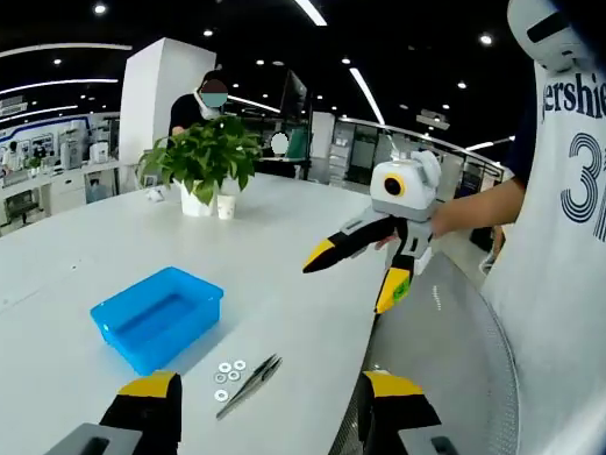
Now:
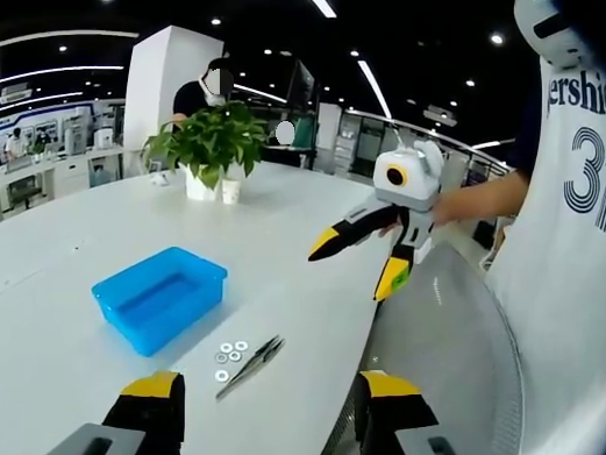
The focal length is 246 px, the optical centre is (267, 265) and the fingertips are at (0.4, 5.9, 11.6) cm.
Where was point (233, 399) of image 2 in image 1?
[233, 417]
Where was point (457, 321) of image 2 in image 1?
[456, 332]
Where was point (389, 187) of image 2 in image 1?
[386, 198]
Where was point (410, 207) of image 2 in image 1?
[407, 218]
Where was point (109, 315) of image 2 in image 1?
[108, 337]
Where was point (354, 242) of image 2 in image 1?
[350, 254]
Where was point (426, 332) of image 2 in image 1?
[425, 343]
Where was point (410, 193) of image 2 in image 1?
[407, 203]
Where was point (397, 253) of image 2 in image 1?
[397, 263]
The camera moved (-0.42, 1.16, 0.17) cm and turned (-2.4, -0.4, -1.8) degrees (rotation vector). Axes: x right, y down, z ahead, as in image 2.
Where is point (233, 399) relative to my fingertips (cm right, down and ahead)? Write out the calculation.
Match in image 1: (233, 417)
Lens distortion: too large to triangulate
Depth by eye ~ 23.4 cm
Right of the camera ~ -3.6 cm
Down from the camera ~ 14.3 cm
From the fingertips = (right, down, depth) - fingertips = (-3.6, 14.3, 23.4) - (0.4, 5.9, 11.6) = (-4.0, 8.4, 11.8) cm
Between the fingers? no
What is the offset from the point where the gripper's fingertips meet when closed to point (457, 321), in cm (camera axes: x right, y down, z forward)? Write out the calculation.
Match in image 1: (456, 332)
Lens distortion: too large to triangulate
Depth by eye ~ 22.8 cm
Right of the camera ~ 23.3 cm
Down from the camera ~ 6.8 cm
From the fingertips = (right, down, depth) - fingertips = (23.3, 6.8, 22.8) - (0.4, 5.9, 11.6) = (22.9, 0.9, 11.2) cm
Between the fingers? no
